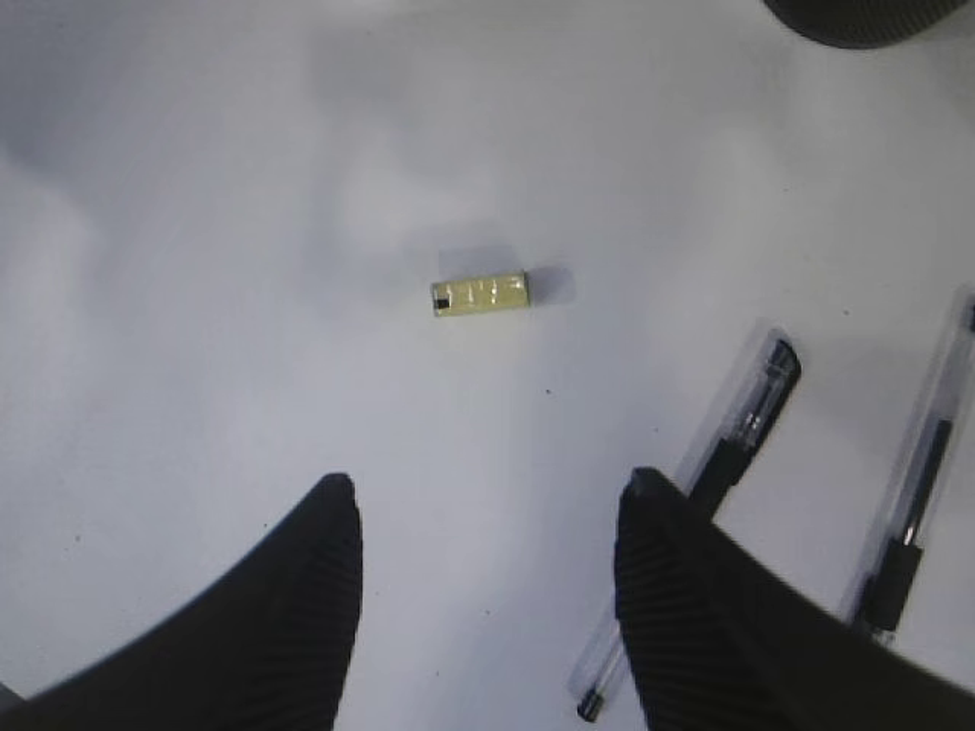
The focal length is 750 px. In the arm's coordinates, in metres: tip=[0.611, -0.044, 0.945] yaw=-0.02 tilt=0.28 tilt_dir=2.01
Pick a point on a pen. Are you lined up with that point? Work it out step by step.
Pen: pixel (742, 437)
Where the gripper would land: (527, 334)
Offset right in the picture ≈ 0.074 m
Offset up in the picture ≈ -0.033 m
Picture right, in the arm's axes = (cos(yaw), sin(yaw)) = (cos(-0.02), sin(-0.02)) = (1.000, -0.020)
Picture up, in the arm's axes = (-sin(yaw), cos(yaw)) = (0.020, 1.000)
Move = offset right × picture right + offset up × picture up = 0.074 × (1.000, -0.020) + (-0.033) × (0.020, 1.000) = (0.073, -0.034) m
New position = tip + move = (0.611, -0.044) + (0.073, -0.034) = (0.684, -0.078) m
Distance to move = √(0.073² + (-0.034)²) = 0.081 m
Lined up (within 0.02 m)? 0.081 ≥ 0.02, so no
